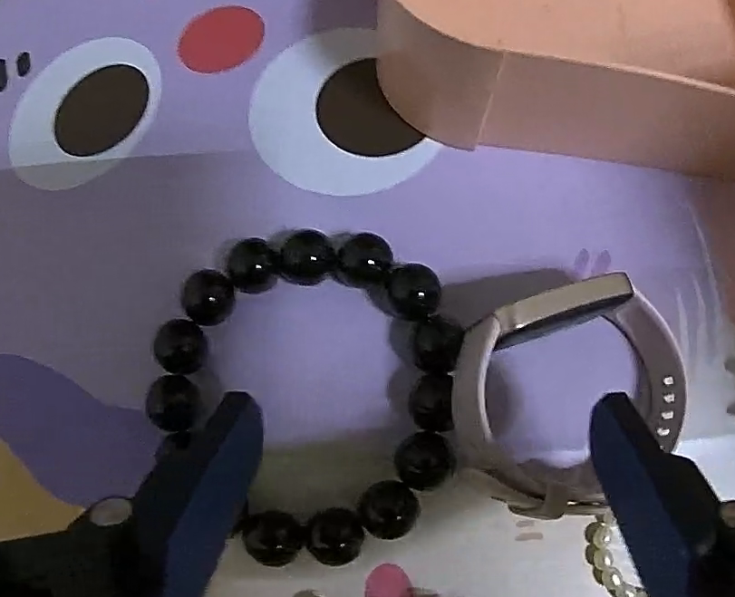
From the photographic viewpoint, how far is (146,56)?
7.25 inches

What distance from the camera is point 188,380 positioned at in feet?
0.472

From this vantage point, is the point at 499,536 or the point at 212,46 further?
the point at 212,46

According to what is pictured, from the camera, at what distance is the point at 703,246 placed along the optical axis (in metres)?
0.159

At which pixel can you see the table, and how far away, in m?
[79,226], 0.166 m

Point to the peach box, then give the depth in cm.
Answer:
[614, 26], 18.2 cm

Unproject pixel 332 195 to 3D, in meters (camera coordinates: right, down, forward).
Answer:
(-0.011, -0.031, 0.166)

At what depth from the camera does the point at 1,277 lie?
0.529 ft

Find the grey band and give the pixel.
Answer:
(568, 370)

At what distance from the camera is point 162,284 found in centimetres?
15.9

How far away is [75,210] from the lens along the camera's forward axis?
0.167m

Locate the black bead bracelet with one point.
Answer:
(301, 398)

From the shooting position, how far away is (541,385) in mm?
149

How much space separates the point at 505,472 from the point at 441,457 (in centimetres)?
1.8

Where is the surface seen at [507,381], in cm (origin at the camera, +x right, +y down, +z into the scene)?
(3.8, 2.3, 15.0)

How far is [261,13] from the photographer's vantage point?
18.8cm

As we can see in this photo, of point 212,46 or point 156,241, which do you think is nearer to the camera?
point 156,241

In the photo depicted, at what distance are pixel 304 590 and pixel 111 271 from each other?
0.109 m

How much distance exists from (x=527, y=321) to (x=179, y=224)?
106 millimetres

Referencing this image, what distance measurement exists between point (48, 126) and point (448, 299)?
0.157 metres

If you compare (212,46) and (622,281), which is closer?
(622,281)
